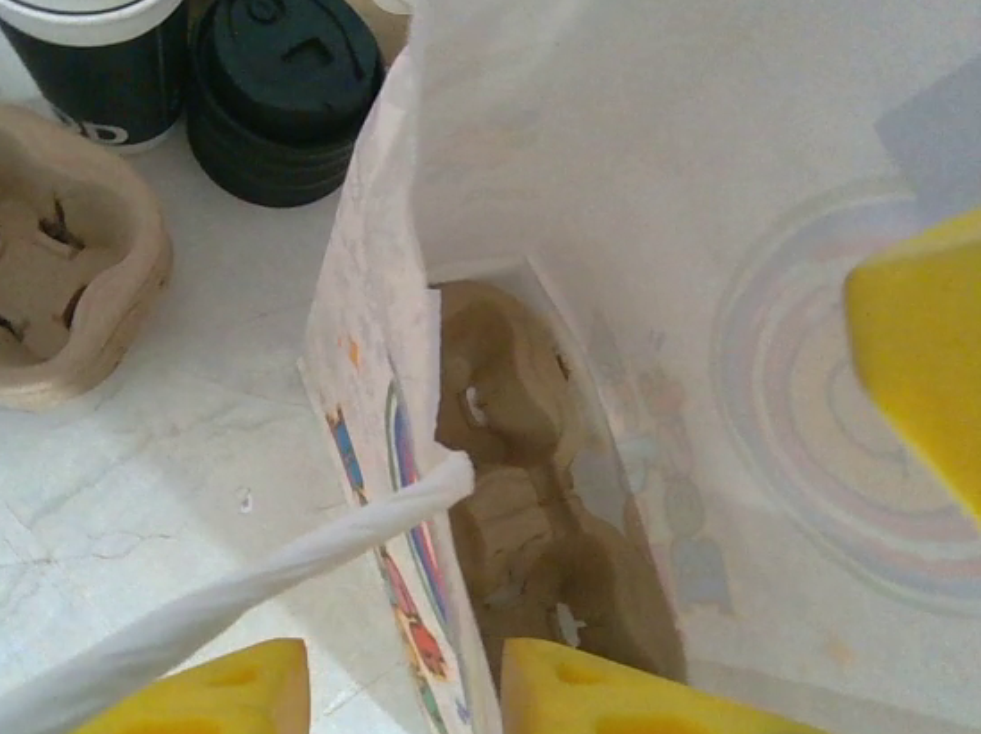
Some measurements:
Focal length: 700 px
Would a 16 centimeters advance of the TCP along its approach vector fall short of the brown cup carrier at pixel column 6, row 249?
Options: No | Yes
Yes

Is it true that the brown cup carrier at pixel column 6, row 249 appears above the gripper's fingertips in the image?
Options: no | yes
yes

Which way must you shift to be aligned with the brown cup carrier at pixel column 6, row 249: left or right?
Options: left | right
left

